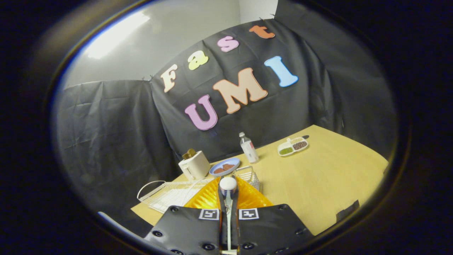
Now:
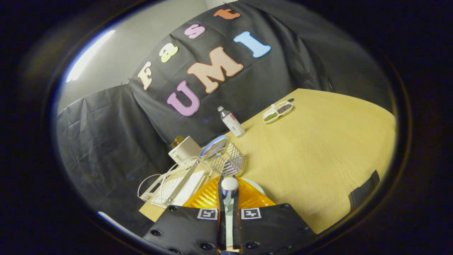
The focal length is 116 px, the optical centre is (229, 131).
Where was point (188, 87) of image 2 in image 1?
[210, 102]
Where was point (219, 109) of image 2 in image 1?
[241, 135]
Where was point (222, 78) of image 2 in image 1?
[245, 102]
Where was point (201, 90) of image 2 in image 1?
[222, 109]
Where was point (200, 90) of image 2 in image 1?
[220, 108]
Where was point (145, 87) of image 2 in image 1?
[165, 89]
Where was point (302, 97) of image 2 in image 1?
[316, 135]
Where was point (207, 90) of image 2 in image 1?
[228, 110]
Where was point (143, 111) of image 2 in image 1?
[157, 113]
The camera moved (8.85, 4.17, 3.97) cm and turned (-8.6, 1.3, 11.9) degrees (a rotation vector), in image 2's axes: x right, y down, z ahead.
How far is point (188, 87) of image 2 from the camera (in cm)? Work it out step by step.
Match in image 1: (210, 102)
Lens distortion: too large to triangulate
Depth ~ 87.1 cm
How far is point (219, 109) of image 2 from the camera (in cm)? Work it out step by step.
Match in image 1: (241, 135)
Lens distortion: too large to triangulate
Depth ~ 55.0 cm
